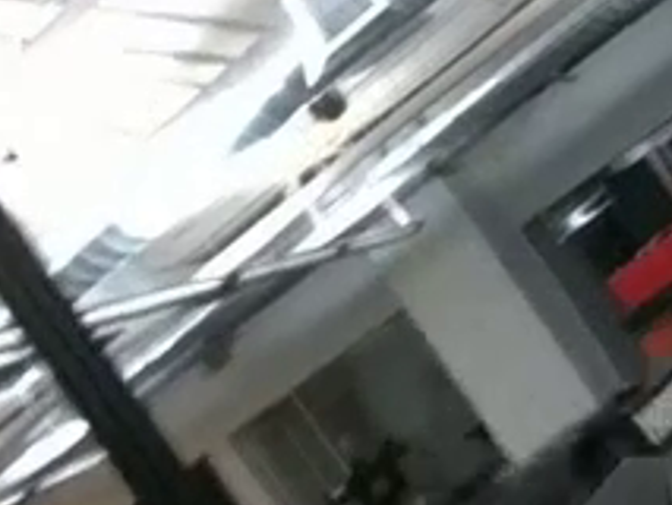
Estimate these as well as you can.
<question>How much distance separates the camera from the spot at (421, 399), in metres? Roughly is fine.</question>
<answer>5.2 metres</answer>
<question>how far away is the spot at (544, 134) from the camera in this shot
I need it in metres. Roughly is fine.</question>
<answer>5.2 metres</answer>
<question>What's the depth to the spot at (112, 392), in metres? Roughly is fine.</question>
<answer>0.8 metres</answer>
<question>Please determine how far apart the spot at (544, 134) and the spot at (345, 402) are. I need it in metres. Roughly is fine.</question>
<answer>1.7 metres</answer>
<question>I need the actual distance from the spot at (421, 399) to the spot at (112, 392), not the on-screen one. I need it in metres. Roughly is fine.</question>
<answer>4.5 metres</answer>
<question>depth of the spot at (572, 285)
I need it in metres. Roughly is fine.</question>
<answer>5.1 metres</answer>
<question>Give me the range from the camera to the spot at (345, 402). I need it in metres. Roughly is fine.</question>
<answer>5.3 metres</answer>
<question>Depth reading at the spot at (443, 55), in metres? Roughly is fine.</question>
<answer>5.1 metres</answer>
